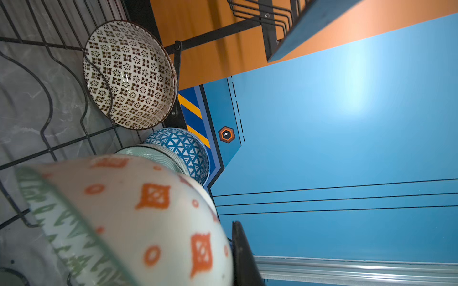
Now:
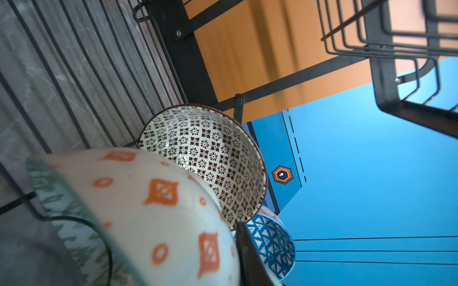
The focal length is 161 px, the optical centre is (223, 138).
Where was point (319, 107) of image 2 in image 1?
[254, 76]
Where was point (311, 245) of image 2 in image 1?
[247, 199]
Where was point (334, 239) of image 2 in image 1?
[264, 192]
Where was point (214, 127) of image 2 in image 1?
[151, 58]
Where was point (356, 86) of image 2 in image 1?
[280, 61]
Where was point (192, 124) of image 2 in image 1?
[133, 52]
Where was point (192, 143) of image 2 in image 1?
[135, 71]
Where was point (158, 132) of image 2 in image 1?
[102, 47]
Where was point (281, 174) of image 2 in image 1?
[226, 134]
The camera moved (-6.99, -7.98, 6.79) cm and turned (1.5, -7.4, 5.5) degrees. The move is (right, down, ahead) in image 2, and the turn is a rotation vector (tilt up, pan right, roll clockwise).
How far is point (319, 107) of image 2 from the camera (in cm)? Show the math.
Match in image 1: (254, 76)
Lens distortion: small
Corrected for the turn = (254, 76) rotated by (-1.5, 7.4, -5.5) degrees = (270, 75)
Disparity in x = 270 - 319 = -49 px
Pixels from centre = 270 - 223 = 47 px
Depth = (focal length * move right - pixels from centre * move ahead) / disparity = (161 * (-6.99) - 47 * 6.79) / (-49) = (-1125.39 - 319.13) / (-49) = -1444.52 / (-49) = 29.5 cm
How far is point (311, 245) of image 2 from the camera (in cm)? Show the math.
Match in image 1: (247, 199)
Lens distortion: small, but non-square pixels can throw off triangulation
Depth by eye ≈ 41.3 cm
